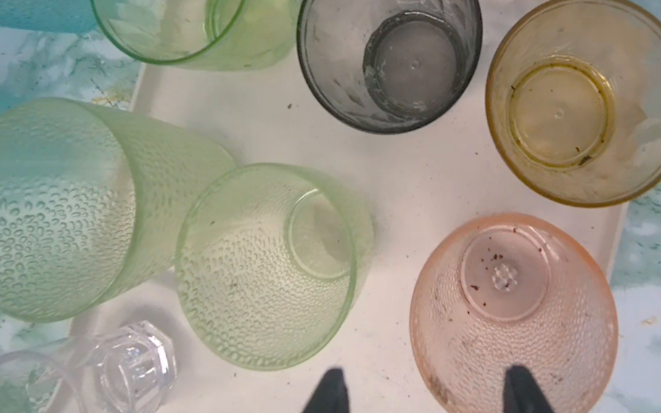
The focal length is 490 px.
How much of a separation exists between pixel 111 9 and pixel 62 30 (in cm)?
9.9

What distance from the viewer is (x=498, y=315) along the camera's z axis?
0.25 meters

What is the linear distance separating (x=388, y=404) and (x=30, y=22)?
26.5cm

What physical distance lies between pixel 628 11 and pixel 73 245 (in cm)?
21.8

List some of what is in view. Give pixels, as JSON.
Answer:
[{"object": "amber glass", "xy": [588, 99]}, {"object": "pink glass", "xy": [510, 319]}]

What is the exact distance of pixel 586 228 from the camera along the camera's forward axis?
0.23 metres

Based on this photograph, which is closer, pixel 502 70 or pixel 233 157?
pixel 502 70

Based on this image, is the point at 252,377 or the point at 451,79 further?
the point at 252,377

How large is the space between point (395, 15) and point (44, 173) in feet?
0.54

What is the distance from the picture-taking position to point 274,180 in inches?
7.84

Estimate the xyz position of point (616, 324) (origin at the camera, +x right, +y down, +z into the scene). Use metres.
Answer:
(0.099, 0.038, 0.163)

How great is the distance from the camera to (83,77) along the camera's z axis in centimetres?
32.2

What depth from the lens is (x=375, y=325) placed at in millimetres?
274

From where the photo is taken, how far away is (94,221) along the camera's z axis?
200 mm

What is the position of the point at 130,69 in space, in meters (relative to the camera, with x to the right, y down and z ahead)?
(-0.117, -0.080, 0.312)

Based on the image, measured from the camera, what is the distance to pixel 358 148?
0.878 ft

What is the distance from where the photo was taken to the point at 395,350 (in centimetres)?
27.2

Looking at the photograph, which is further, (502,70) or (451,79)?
(451,79)
